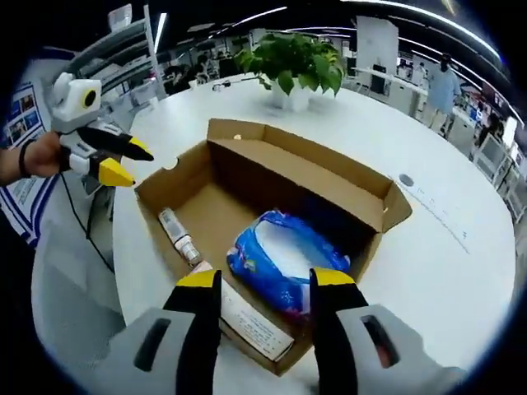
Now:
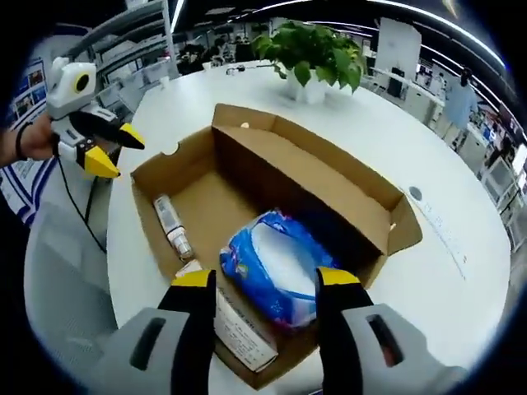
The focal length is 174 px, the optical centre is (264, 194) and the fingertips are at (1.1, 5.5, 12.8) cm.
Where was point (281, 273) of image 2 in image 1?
[287, 263]
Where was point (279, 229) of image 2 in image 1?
[281, 224]
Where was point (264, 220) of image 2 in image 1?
[266, 218]
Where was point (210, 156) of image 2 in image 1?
[207, 169]
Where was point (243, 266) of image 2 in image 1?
[251, 261]
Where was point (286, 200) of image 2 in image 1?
[284, 199]
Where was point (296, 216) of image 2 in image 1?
[294, 213]
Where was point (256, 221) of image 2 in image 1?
[258, 220]
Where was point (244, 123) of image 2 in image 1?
[237, 135]
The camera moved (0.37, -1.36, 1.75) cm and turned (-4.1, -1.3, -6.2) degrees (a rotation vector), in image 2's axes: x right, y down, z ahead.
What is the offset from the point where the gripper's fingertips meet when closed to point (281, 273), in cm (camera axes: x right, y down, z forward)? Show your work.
In image 1: (287, 263)
Lens distortion: small
Without the rotation = (287, 263) rotated by (4.1, 1.3, 6.2) degrees = (284, 251)
Parallax in y = 251 - 273 = -22 px
Pixels from centre = 251 - 194 = 57 px
Depth = (focal length * move down - pixels from centre * move ahead) / parallax = (174 * (-1.36) - 57 * 1.75) / (-22) = (-236.64 - 99.75) / (-22) = -336.39 / (-22) = 15.3 cm
Right of the camera: about 1.6 cm
Down from the camera: about 7.6 cm
From the fingertips = (right, down, depth) - fingertips = (1.6, 7.6, 15.3) - (1.1, 5.5, 12.8) = (0.5, 2.1, 2.5) cm
Between the fingers? no
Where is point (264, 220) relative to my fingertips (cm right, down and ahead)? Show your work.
In image 1: (266, 218)
Lens distortion: too large to triangulate
Depth by eye: about 18.3 cm
Right of the camera = (x - centre x) * depth / focal length = (264 - 264) * 18.3 / 174 = 0.0 cm
Down from the camera = (y - centre y) * depth / focal length = (220 - 194) * 18.3 / 174 = 2.7 cm
From the fingertips = (right, down, depth) - fingertips = (0.0, 2.7, 18.3) - (1.1, 5.5, 12.8) = (-1.1, -2.8, 5.5) cm
Between the fingers? no
